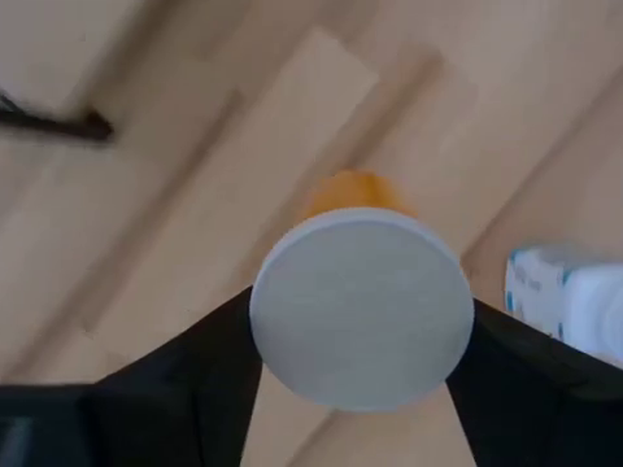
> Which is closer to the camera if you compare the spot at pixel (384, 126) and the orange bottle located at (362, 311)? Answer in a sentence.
The orange bottle located at (362, 311) is nearer the lens.
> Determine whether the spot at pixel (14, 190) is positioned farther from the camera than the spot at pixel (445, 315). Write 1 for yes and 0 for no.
1
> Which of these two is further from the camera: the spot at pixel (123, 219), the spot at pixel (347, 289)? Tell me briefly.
The spot at pixel (123, 219), by depth.
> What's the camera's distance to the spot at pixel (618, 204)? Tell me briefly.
Estimated at 22.2 cm.
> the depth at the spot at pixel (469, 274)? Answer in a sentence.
The camera is 22.7 cm from the spot at pixel (469, 274).
